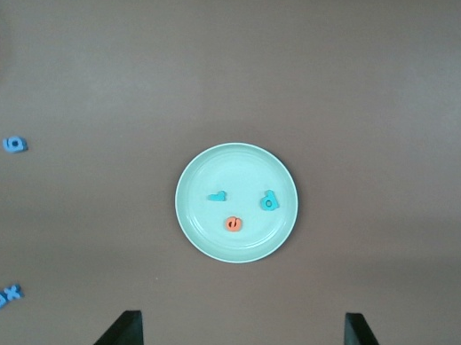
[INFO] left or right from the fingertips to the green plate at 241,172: left
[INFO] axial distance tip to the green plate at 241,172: 0.411 meters
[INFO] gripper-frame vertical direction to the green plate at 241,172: up
